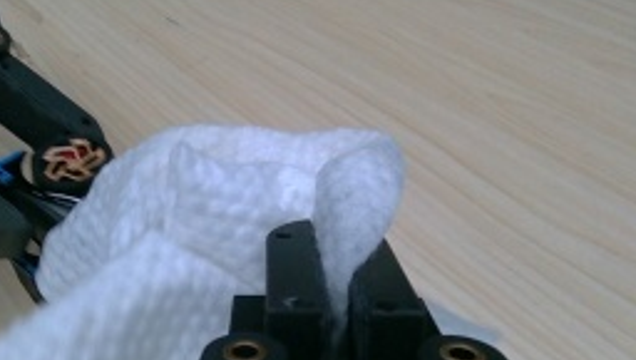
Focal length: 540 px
- depth from camera for the spot at (503, 150)
- 25.5 centimeters
- How far does the spot at (448, 194) lie from the point of view of this shot?
- 23.4 centimeters
- distance from the spot at (401, 68) to the spot at (448, 194)?
- 9.2 centimeters
- From the camera's viewpoint, is the spot at (1, 38) closer in than the spot at (493, 147)? Return a boolean.
- True
- Distance of the spot at (565, 353) from the lens?
- 18.5 centimeters
